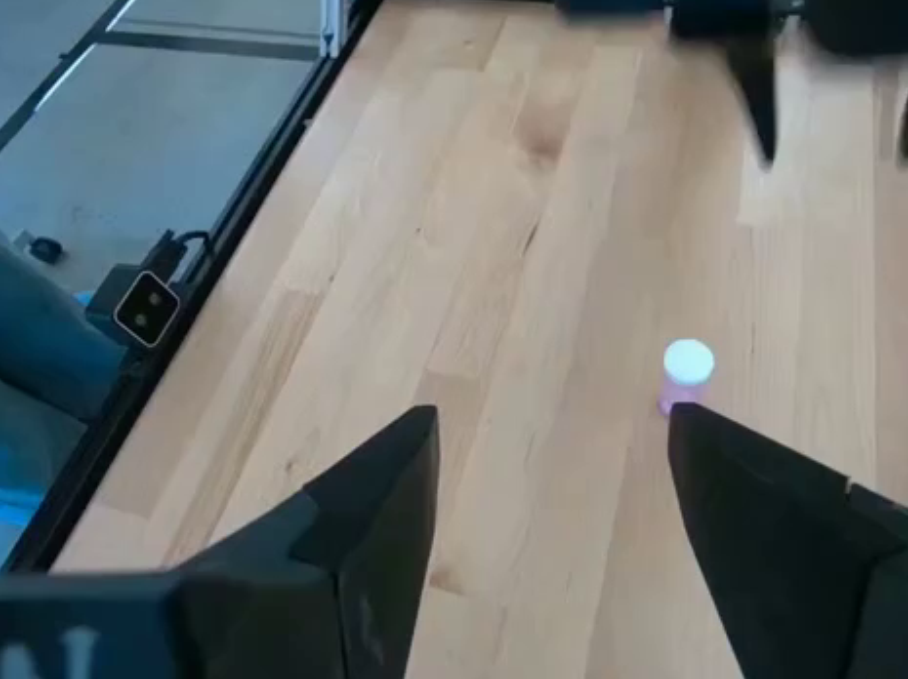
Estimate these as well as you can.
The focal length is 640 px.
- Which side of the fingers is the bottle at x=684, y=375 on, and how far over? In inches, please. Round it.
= 3 to the right
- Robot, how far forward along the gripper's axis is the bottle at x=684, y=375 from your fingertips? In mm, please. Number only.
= 215
